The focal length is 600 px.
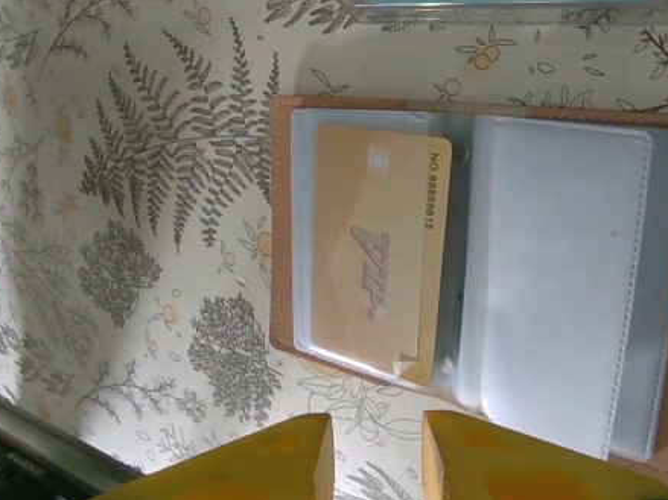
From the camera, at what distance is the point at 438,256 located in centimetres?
19.2

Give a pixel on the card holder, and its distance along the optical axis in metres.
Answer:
(566,278), 0.168 metres

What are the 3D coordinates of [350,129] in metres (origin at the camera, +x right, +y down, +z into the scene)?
(0.006, -0.041, 0.203)

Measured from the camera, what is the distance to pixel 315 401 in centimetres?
25.6

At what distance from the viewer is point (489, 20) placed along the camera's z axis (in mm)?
177

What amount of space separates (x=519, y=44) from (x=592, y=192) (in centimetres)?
5.0

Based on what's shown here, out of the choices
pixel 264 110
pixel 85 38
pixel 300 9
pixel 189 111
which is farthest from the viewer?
pixel 85 38

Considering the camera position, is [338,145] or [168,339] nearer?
[338,145]

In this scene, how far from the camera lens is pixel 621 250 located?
6.22 inches

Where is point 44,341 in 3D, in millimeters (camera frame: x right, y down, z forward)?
(-183, 57, 391)

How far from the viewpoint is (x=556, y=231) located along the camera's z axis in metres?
0.167

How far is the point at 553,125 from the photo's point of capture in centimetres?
16.1

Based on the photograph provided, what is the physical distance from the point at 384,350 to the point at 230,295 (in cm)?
9.0

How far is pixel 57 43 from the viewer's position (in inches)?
12.53

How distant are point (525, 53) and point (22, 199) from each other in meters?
0.321

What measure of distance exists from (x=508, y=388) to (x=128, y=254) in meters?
0.212

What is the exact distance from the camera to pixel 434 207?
190mm

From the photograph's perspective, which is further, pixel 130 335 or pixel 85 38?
pixel 130 335
